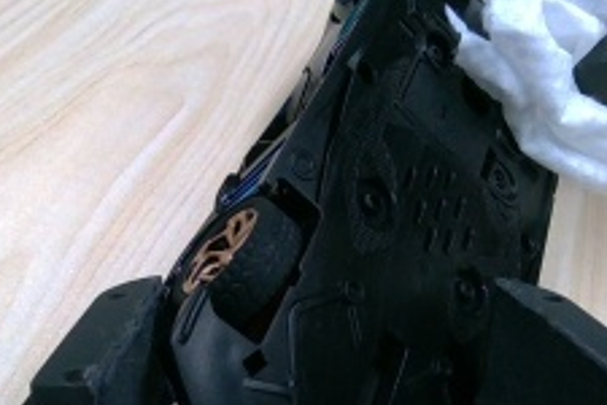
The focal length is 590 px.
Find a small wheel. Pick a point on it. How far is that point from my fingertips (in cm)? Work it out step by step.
Where the fingertips would meet: pixel (325, 320), depth ≈ 11.4 cm
Small wheel: pixel (241, 265), depth ≈ 8.1 cm
Forward = object depth - fingertip depth = 8.1 - 11.4 = -3.3 cm
Right of the fingertips ≈ -1.4 cm
Down from the fingertips ≈ -1.0 cm
Total distance = √(forward² + right² + down²) = √((-3.3)² + (-1.4)² + (-1.0)²) = 3.7 cm
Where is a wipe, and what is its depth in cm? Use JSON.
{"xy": [546, 22], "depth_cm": 12.3}
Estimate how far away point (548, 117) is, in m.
0.118
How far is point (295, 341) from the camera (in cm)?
8.2
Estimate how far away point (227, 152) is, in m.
0.172
